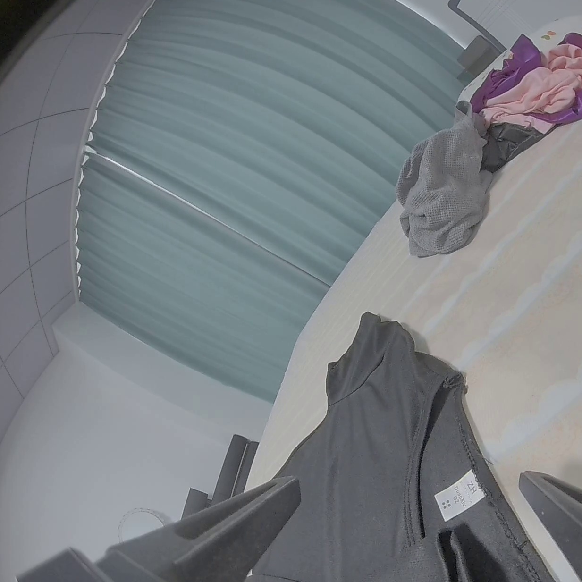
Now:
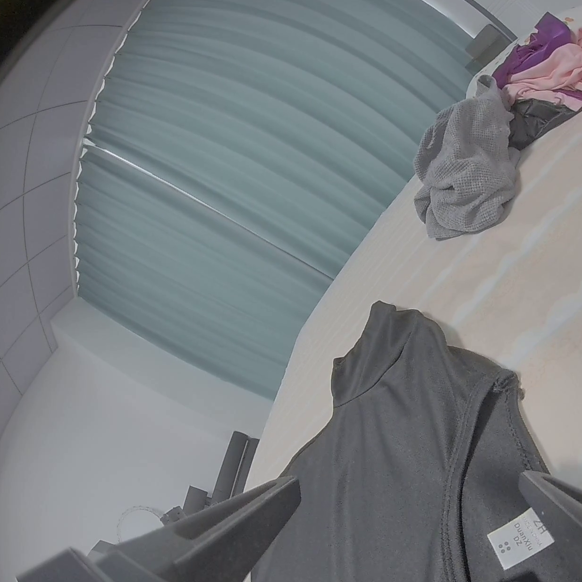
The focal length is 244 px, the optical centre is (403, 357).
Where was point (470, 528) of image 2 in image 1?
[425, 492]
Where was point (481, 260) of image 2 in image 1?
[449, 279]
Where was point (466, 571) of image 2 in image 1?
[421, 527]
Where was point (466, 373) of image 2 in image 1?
[425, 374]
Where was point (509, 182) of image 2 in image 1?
[477, 207]
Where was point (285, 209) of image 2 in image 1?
[282, 218]
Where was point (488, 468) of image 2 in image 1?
[438, 445]
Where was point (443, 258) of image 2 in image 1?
[421, 274]
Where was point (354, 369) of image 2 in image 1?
[346, 372]
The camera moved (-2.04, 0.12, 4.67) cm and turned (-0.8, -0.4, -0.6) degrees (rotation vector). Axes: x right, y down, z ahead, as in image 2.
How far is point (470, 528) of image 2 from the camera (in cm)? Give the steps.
Match in image 1: (425, 492)
Lens distortion: too large to triangulate
Estimated depth ≈ 11.2 cm
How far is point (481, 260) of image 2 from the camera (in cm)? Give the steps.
Match in image 1: (449, 279)
Lens distortion: too large to triangulate
Estimated depth ≈ 22.2 cm
